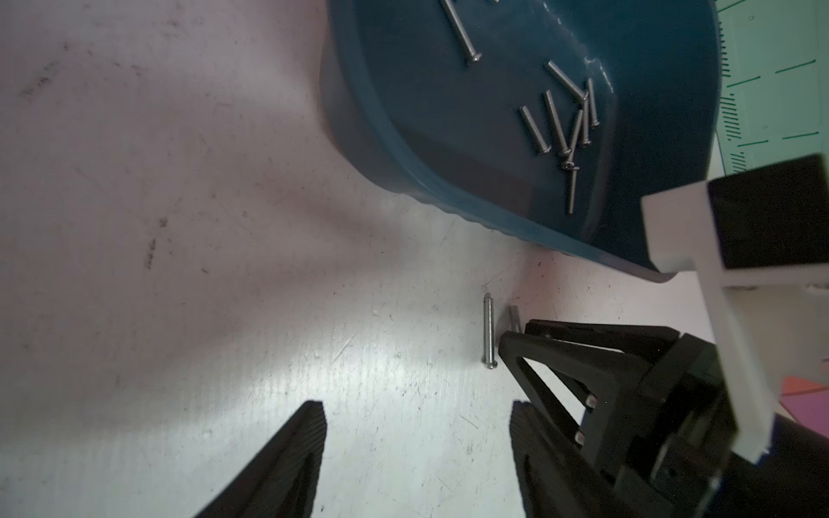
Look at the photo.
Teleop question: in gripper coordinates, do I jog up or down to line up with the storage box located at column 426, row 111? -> Go up.
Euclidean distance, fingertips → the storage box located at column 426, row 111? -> It's 134mm.
